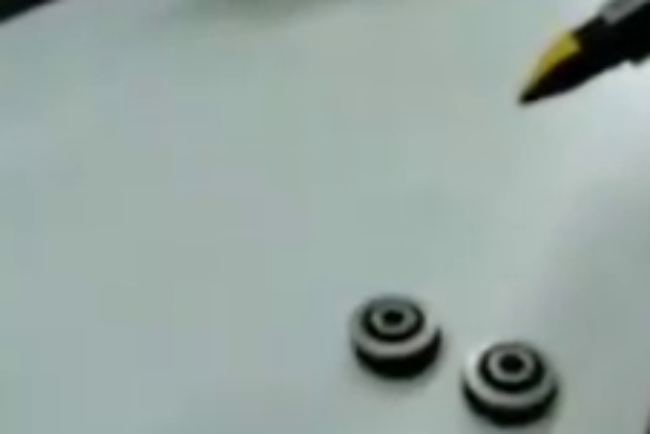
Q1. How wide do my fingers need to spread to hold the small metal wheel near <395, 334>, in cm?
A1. about 4.2 cm

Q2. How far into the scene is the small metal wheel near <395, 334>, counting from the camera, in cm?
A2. about 28.5 cm

